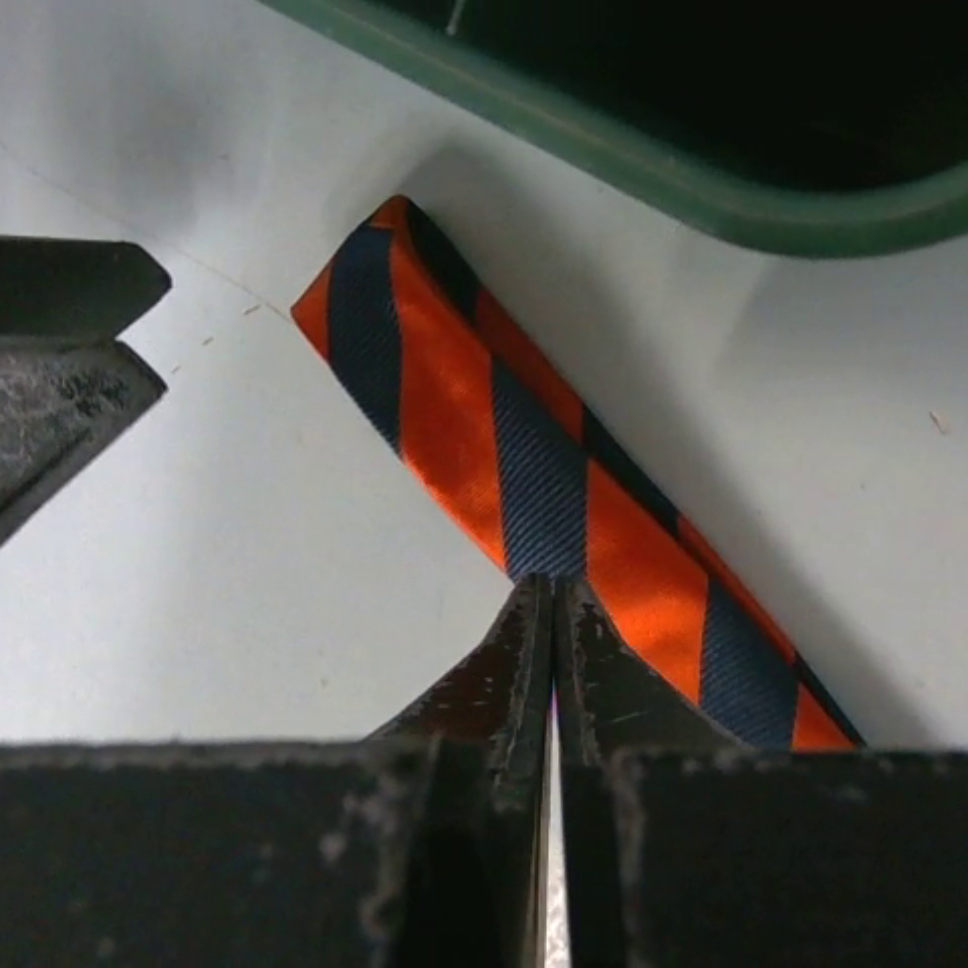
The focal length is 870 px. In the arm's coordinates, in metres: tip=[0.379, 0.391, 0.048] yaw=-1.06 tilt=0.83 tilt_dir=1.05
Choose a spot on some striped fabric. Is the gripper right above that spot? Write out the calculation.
Striped fabric: pixel (462, 394)
Spot straight below the gripper: (608, 557)
Error right in the picture ≈ -0.029 m
Error up in the picture ≈ 0.031 m
Picture right, in the arm's axes = (cos(yaw), sin(yaw)) = (cos(-1.06), sin(-1.06)) = (0.489, -0.872)
Picture up, in the arm's axes = (-sin(yaw), cos(yaw)) = (0.872, 0.489)
Move = error right × picture right + error up × picture up = -0.029 × (0.489, -0.872) + 0.031 × (0.872, 0.489) = (0.013, 0.040) m
New position = tip + move = (0.379, 0.391) + (0.013, 0.040) = (0.392, 0.431) m
Distance to move = √(0.013² + 0.040²) = 0.042 m
Lined up (within 0.02 m)? 0.042 ≥ 0.02, so no
